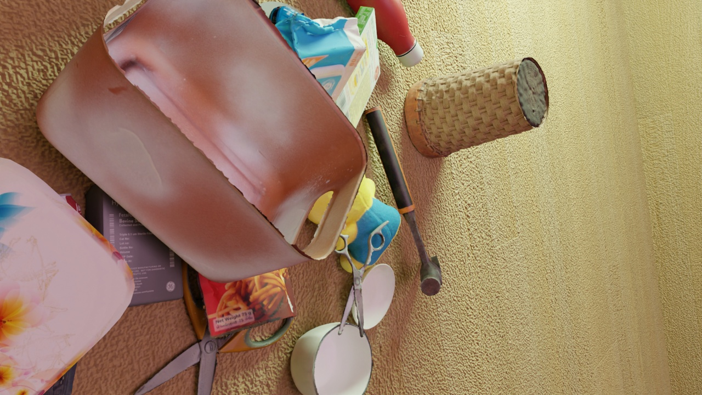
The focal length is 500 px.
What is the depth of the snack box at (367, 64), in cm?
75.4
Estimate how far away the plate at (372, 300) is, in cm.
77.9
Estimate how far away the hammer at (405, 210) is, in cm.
84.4
